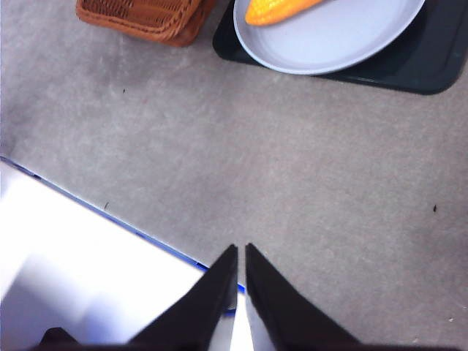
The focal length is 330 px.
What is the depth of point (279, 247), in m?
0.31
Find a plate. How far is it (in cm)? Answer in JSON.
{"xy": [329, 40], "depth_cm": 34.8}
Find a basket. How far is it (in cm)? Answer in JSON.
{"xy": [142, 17], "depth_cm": 46.3}
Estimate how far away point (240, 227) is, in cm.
32.6
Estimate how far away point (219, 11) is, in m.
0.42
